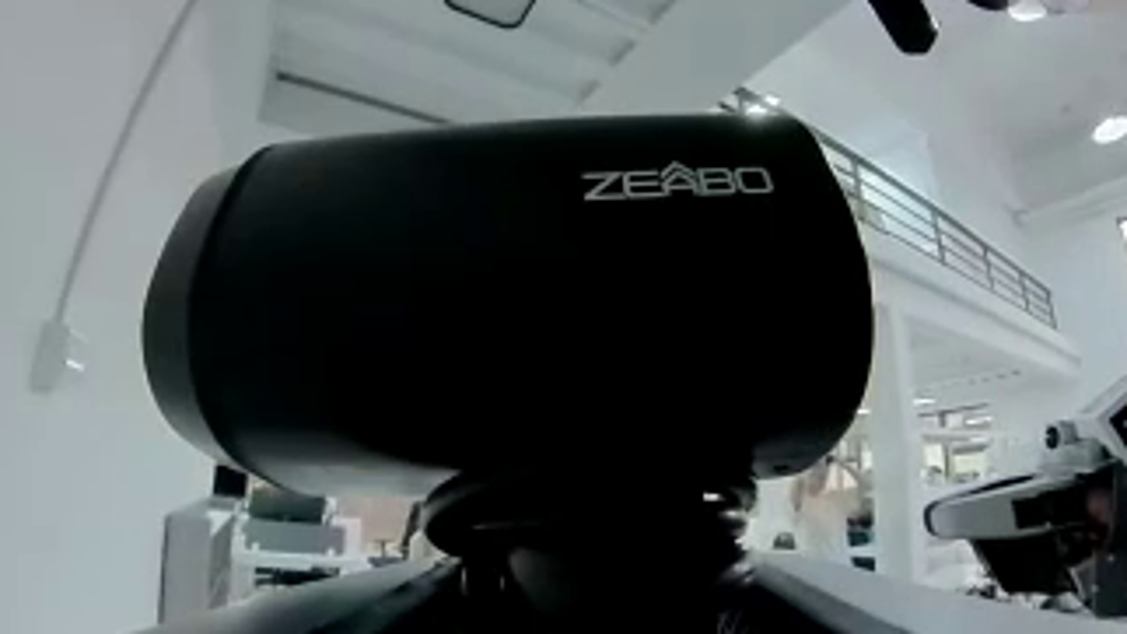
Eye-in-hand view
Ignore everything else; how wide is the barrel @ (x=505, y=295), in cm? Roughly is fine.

~7 centimetres

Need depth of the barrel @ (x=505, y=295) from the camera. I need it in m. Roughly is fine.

~0.09 metres

